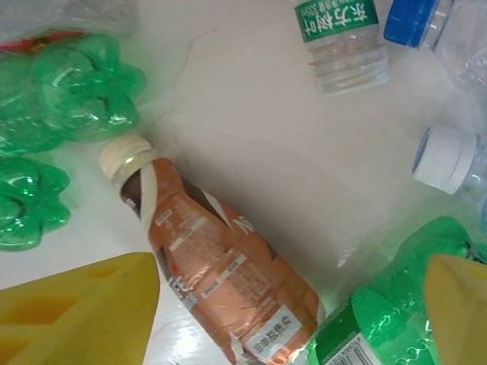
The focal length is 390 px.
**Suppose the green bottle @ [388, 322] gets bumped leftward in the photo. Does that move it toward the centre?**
Yes

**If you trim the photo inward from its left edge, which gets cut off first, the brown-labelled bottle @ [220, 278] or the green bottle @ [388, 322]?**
The brown-labelled bottle

